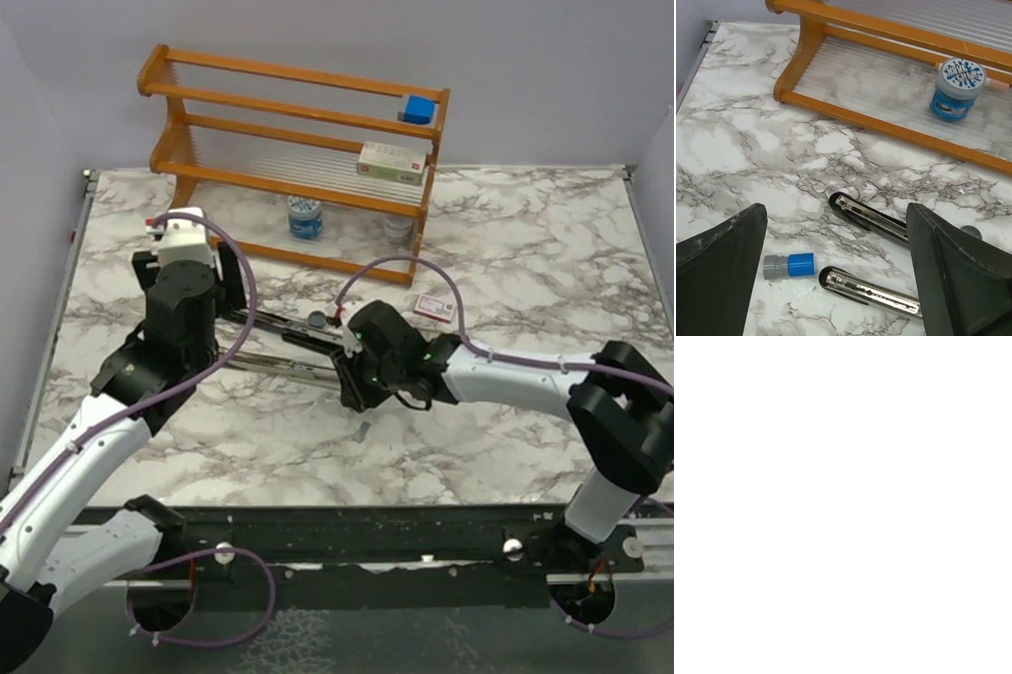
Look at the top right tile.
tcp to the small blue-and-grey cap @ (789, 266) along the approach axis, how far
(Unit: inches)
Around 2.6 in
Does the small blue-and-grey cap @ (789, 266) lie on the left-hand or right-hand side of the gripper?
Left
